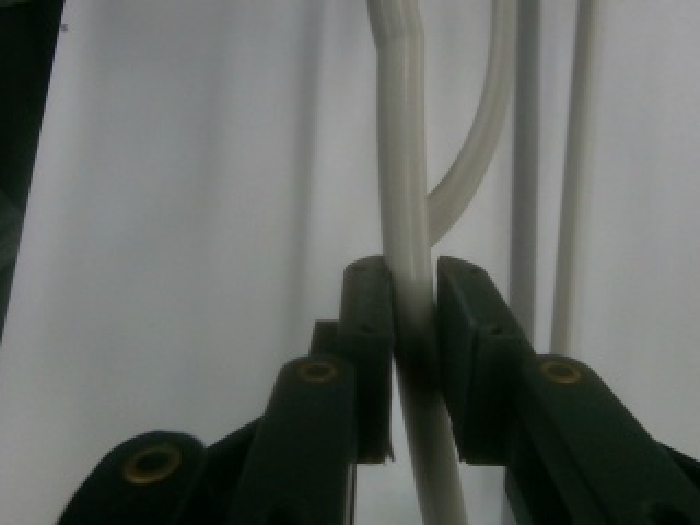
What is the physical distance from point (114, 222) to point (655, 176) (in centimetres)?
21.5

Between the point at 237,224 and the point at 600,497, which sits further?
the point at 237,224

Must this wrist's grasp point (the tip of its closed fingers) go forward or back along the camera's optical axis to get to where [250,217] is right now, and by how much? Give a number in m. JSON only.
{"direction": "forward", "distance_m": 0.074}

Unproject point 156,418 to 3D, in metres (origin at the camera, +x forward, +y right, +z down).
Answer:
(0.176, -0.071, 0.057)

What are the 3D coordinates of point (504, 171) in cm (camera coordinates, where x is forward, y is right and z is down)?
(18.8, 6.2, -3.6)

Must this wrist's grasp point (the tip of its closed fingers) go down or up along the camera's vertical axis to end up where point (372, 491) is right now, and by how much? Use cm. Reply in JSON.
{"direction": "down", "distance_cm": 7.6}

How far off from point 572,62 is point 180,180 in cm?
16.7

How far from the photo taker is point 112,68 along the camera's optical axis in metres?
0.196

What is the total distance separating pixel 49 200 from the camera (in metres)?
0.188

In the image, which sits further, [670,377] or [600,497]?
[670,377]

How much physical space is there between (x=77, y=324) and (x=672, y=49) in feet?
0.868

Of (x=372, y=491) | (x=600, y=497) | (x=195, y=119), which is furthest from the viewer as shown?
(x=195, y=119)

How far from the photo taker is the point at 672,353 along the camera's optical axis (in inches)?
6.98

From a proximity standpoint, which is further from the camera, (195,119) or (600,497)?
(195,119)

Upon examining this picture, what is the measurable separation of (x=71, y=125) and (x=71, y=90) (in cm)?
1.5

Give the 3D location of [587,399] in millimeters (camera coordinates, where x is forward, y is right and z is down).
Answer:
(63, 32, 19)

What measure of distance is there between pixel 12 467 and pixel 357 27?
213mm

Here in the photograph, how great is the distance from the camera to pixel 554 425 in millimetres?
59

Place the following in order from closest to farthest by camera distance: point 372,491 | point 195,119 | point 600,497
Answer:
point 600,497
point 372,491
point 195,119

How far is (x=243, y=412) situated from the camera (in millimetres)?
176

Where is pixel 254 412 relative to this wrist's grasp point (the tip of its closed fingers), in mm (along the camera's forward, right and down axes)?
(64, -48, 49)

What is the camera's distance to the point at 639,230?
0.604 feet

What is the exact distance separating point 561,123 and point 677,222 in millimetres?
61

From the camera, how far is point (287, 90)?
0.193m

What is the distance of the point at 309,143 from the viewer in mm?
190

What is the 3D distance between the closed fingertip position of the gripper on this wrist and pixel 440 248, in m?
0.077

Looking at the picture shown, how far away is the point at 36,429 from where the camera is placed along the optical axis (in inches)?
6.91
